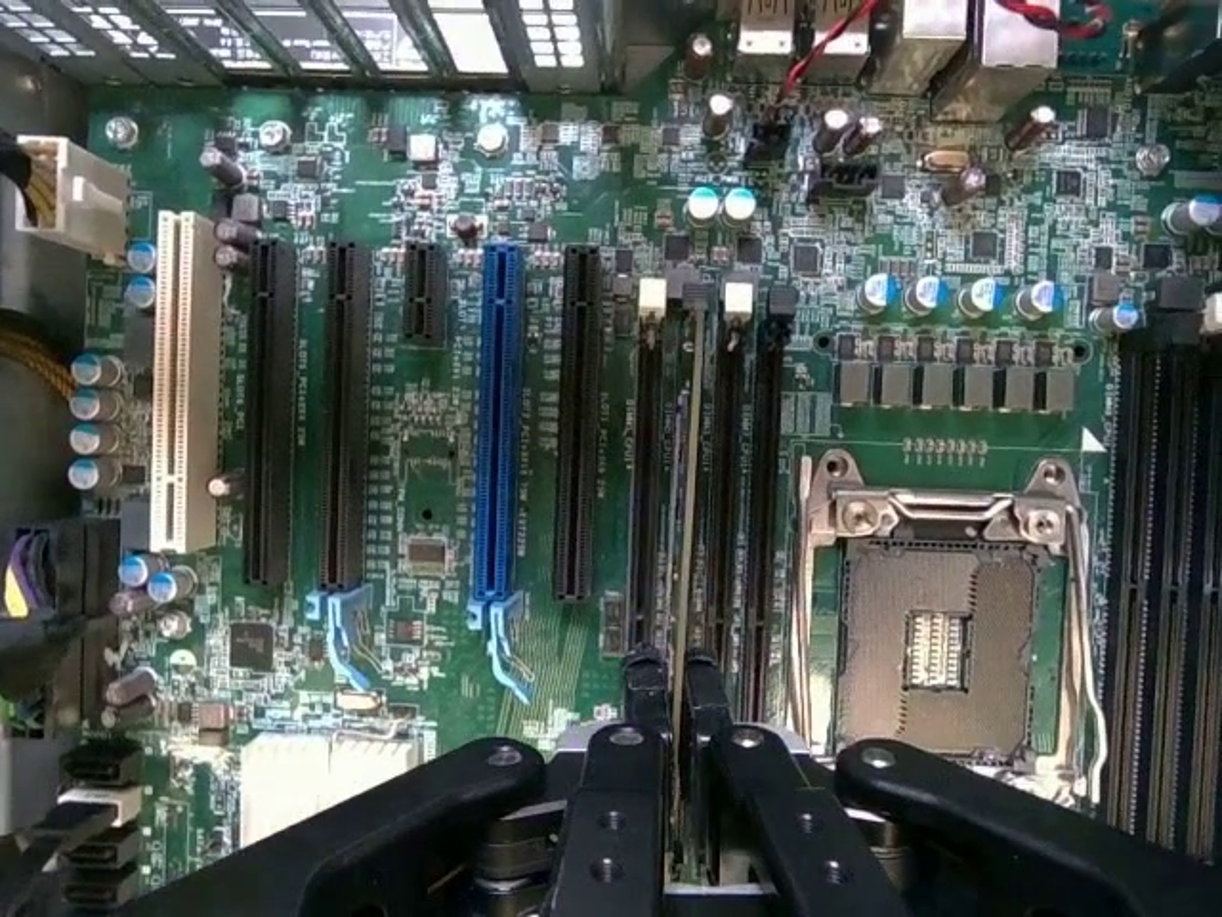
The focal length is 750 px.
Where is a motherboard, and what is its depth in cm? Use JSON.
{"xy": [562, 383], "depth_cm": 19.3}
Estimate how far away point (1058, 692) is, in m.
0.194
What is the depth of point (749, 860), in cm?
9.3
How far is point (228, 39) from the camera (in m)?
0.178
